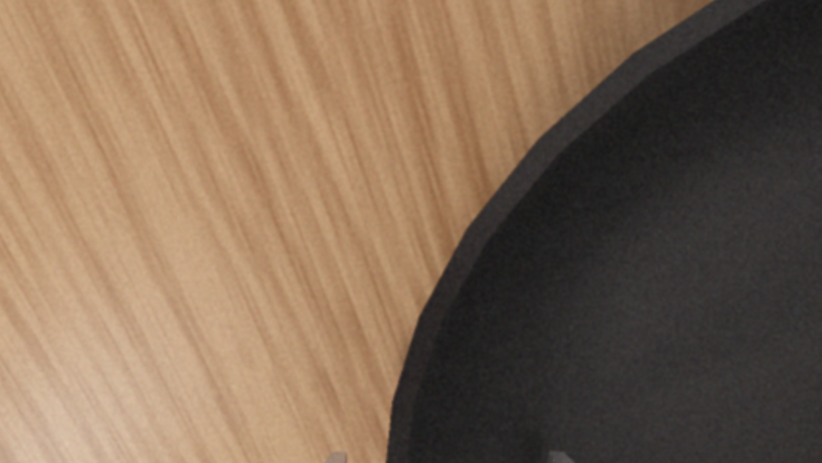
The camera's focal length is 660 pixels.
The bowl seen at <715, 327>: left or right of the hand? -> right
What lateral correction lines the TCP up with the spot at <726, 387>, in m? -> right 0.05
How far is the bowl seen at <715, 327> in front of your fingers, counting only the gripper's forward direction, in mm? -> 6
